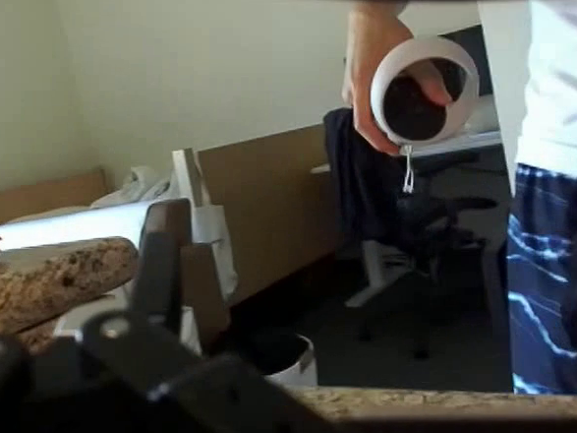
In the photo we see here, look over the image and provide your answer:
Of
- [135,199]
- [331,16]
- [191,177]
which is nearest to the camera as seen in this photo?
[191,177]

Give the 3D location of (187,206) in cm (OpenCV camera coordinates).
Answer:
(-35.1, -3.6, 246.7)

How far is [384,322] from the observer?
347.6 cm

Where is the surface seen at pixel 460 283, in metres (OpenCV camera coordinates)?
(0.821, 0.322, 3.527)

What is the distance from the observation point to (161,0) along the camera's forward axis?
15.631 ft

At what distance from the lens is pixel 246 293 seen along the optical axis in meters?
3.226

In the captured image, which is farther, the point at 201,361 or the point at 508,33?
the point at 508,33

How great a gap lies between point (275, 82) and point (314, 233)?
3.961 ft

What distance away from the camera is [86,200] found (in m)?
5.063

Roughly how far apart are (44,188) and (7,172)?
0.286m

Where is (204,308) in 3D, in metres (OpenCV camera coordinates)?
(-0.273, 0.298, 2.332)

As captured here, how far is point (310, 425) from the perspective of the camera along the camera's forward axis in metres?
0.088

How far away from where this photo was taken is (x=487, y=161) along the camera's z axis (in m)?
3.502

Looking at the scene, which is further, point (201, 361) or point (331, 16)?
point (331, 16)

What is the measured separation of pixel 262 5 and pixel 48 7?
1763 millimetres

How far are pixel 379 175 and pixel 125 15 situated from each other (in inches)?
105.85

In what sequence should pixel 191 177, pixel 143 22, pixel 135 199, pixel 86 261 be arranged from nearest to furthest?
1. pixel 86 261
2. pixel 191 177
3. pixel 135 199
4. pixel 143 22

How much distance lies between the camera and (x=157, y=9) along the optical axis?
4783 millimetres

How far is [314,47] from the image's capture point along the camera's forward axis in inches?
172.91

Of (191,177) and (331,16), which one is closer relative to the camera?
(191,177)

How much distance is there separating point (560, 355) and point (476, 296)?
8.840ft

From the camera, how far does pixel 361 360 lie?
119.42 inches

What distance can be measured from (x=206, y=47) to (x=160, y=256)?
15.441 feet
